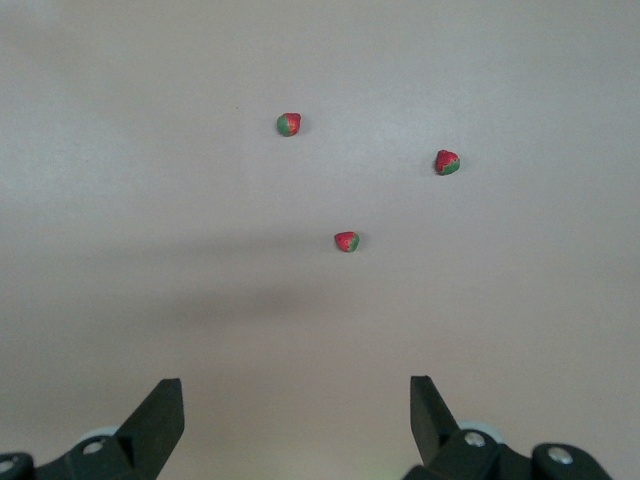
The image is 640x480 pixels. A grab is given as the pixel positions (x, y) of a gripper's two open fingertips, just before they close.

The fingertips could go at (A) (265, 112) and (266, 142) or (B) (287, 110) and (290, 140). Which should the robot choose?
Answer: B

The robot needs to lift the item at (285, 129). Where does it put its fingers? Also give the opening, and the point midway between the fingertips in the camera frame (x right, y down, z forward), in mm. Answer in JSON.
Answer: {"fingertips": [[276, 136], [304, 110]], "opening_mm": 57, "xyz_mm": [-47, -174, 573]}

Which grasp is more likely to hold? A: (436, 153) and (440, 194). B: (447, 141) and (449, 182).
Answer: B

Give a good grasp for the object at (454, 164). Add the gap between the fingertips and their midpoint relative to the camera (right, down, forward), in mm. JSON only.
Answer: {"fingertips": [[445, 143], [448, 180]], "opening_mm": 55, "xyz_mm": [186, -119, 576]}

